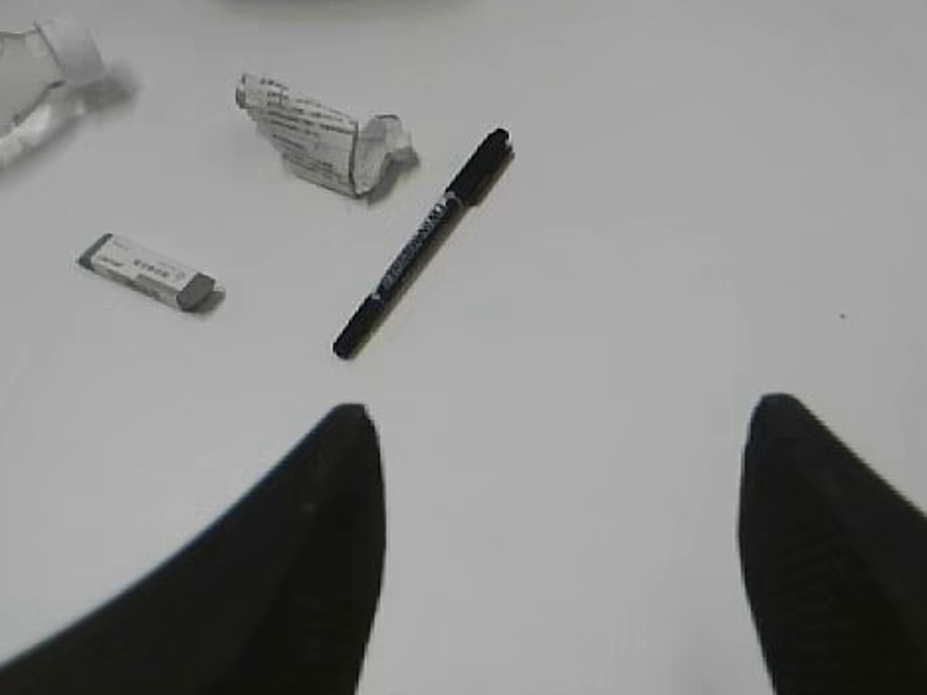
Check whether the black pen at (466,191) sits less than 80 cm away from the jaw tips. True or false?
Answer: true
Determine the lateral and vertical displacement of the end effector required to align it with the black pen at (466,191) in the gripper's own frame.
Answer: left by 4.0 cm, down by 7.3 cm
